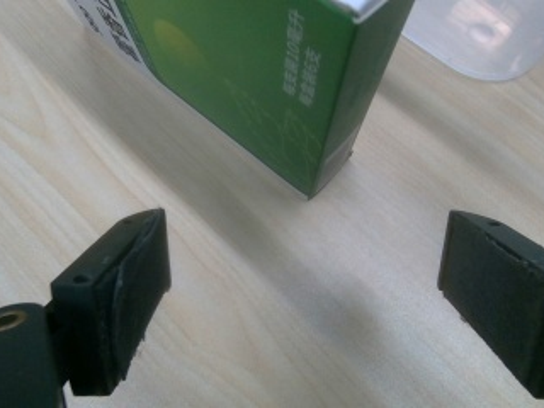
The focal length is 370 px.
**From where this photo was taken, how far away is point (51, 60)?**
0.166m.

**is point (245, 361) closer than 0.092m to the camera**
Nope.

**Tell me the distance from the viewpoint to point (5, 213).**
0.143m.

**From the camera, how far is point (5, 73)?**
0.163m.

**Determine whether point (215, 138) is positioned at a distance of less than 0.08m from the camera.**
Nope.

